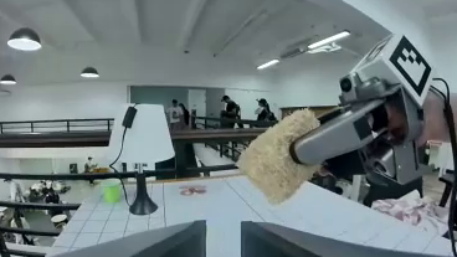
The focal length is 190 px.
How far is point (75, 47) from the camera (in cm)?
481.6
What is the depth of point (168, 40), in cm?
562.1
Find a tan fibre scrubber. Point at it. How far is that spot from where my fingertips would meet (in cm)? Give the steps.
Where the fingertips would meet: at (237, 217), depth ≈ 11.0 cm
Tan fibre scrubber: at (266, 163), depth ≈ 17.7 cm
Forward = object depth − fingertip depth = 17.7 − 11.0 = 6.7 cm
Right of the fingertips ≈ 3.2 cm
Down from the fingertips ≈ -2.2 cm
Straight-line distance = √(forward² + right² + down²) = √(6.7² + 3.2² + (-2.2)²) = 7.7 cm
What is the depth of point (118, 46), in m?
5.334
